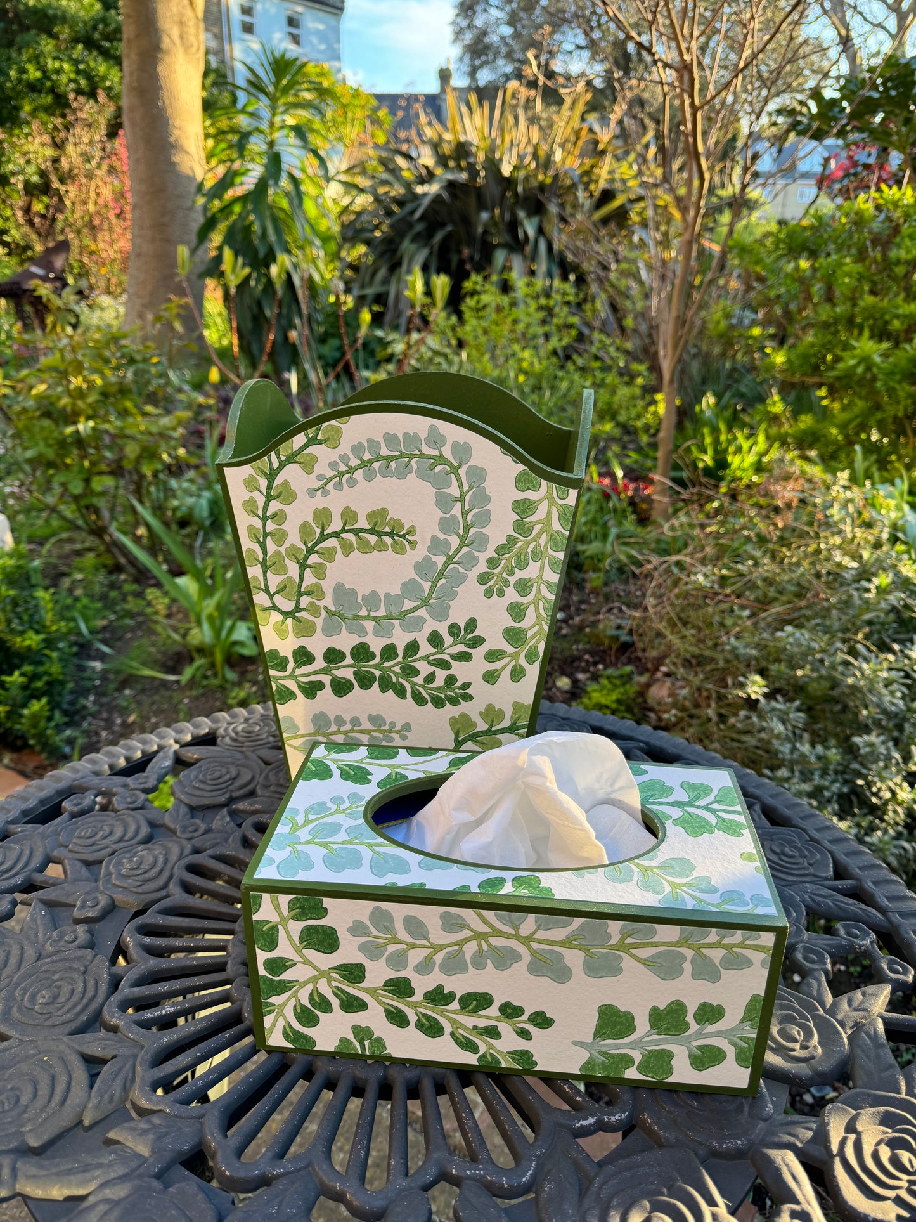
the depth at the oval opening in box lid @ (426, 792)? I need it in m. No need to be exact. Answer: 0.58 m
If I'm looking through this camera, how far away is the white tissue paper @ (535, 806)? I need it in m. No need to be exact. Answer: 0.51 m
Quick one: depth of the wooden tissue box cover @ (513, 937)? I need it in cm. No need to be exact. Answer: 45 cm
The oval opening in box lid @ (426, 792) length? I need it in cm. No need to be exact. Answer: 17 cm
